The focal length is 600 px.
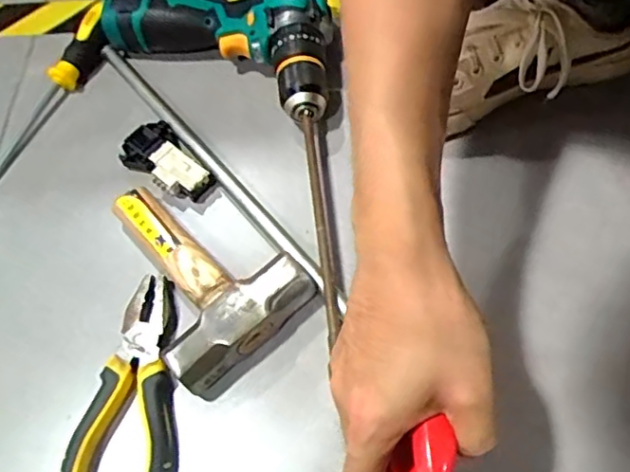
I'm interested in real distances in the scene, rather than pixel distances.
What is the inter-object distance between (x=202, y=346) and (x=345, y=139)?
220mm

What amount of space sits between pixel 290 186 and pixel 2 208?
237 mm

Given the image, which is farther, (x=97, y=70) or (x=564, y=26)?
(x=97, y=70)

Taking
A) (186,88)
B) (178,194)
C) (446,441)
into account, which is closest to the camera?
(446,441)

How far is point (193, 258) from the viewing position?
44.1cm

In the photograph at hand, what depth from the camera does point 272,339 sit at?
43.0 centimetres

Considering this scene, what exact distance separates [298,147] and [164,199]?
0.12 m

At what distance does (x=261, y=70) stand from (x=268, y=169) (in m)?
0.11

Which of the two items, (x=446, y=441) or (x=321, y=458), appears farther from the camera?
(x=321, y=458)

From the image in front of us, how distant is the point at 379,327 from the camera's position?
10.89 inches

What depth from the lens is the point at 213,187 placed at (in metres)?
0.50

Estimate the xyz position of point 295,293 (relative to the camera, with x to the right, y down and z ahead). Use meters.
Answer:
(-0.014, 0.041, 0.426)

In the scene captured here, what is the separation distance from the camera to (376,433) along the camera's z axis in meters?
0.28

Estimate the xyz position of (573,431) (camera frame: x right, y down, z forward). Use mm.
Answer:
(169, 128, 387)

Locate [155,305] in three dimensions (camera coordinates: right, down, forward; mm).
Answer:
(-118, 51, 446)

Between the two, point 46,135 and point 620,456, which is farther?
point 46,135

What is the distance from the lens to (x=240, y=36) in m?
0.53

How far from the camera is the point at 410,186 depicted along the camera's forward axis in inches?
10.68

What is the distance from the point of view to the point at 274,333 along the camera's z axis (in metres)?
0.43

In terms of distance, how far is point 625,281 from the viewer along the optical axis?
0.43 m

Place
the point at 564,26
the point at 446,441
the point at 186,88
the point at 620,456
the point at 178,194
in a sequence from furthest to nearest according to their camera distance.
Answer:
the point at 186,88
the point at 178,194
the point at 564,26
the point at 620,456
the point at 446,441

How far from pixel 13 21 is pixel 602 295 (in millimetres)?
602

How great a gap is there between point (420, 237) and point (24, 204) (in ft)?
1.23
